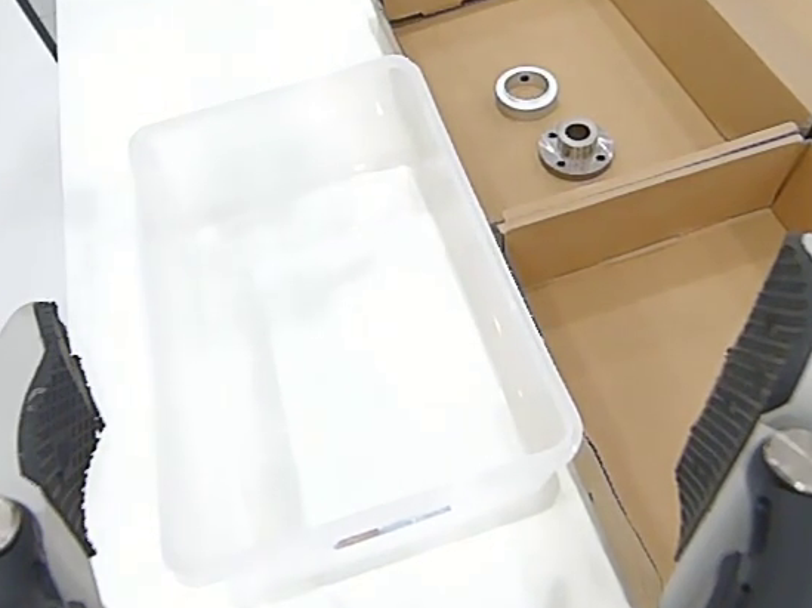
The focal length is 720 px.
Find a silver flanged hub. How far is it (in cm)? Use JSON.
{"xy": [577, 145], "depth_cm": 52.5}
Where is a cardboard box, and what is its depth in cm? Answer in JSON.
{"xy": [669, 21], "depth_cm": 58.3}
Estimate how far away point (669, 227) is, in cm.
48.4
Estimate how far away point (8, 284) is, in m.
1.313
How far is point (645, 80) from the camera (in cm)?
58.5
